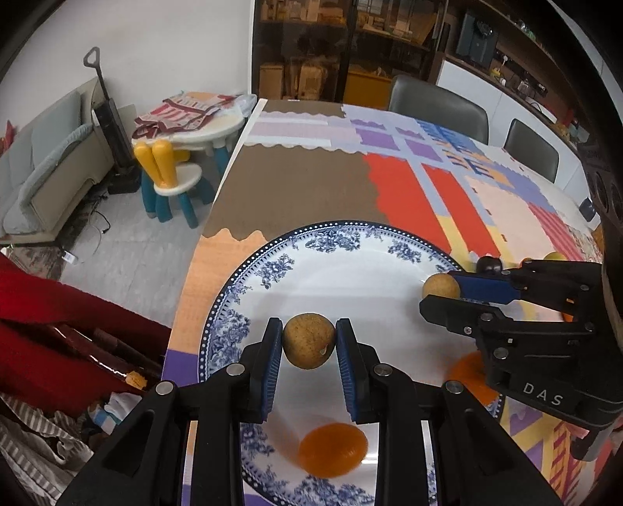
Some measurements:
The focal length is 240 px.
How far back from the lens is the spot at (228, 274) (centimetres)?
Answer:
That's 16.7 centimetres.
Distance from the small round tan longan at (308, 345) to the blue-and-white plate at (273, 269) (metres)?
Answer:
The distance is about 0.071 metres.
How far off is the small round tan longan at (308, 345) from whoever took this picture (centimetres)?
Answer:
About 10.5 centimetres from the camera.
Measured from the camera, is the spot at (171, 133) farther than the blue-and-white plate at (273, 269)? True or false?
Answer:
true
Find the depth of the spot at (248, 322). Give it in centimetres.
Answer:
It's about 14.1 centimetres away.
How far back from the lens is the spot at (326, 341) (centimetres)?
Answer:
Looks like 10.8 centimetres.
